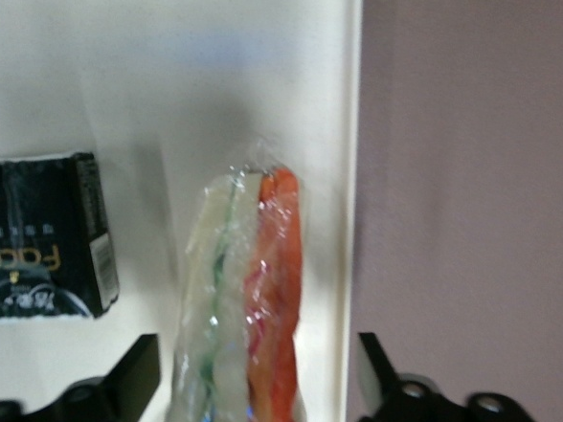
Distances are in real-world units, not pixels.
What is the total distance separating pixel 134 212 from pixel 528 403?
9.96 inches

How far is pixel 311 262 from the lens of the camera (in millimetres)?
192

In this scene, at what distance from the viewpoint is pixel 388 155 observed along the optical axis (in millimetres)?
183

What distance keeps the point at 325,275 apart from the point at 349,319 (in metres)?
0.03

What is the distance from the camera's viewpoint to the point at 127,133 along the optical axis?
0.570 feet

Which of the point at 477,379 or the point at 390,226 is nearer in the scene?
the point at 390,226

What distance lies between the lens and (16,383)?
0.657 ft

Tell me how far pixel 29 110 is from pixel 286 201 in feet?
0.42

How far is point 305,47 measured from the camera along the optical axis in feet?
0.55

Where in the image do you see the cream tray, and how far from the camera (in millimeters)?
(213, 97), 172 millimeters

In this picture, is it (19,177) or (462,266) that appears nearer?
(19,177)

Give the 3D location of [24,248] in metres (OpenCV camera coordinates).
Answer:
(-0.108, 0.016, 0.155)

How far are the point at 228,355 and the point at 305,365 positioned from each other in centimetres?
8.7

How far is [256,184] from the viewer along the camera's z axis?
155 millimetres

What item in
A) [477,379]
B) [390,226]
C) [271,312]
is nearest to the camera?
[271,312]

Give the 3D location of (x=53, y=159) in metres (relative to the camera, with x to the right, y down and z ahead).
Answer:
(-0.094, -0.021, 0.151)

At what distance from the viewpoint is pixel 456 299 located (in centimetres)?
20.2

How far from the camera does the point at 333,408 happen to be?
21.2 centimetres

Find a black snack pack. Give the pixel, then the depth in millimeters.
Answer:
(37, 236), 154 millimeters

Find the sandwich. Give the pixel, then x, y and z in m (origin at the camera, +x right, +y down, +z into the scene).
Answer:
[248, 299], at (-0.012, 0.033, 0.138)
